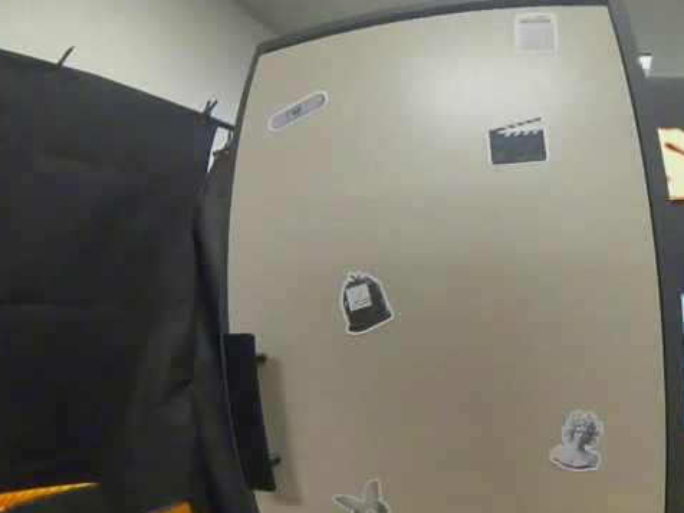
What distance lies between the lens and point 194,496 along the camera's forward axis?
862 mm

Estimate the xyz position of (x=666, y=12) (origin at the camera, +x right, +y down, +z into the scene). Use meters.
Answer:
(0.990, -1.090, 1.134)

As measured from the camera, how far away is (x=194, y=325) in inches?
40.89

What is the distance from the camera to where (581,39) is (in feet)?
0.69

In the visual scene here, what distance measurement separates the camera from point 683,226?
803mm

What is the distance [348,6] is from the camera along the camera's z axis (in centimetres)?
189.2

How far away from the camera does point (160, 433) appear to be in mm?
916

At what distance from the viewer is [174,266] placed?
109.1 cm

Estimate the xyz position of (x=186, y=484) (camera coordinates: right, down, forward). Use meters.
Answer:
(-0.398, 0.525, 0.871)

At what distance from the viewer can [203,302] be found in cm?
104.7

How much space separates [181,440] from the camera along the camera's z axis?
912 mm

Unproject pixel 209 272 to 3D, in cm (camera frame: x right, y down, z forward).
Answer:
(-32.2, 3.0, 106.7)
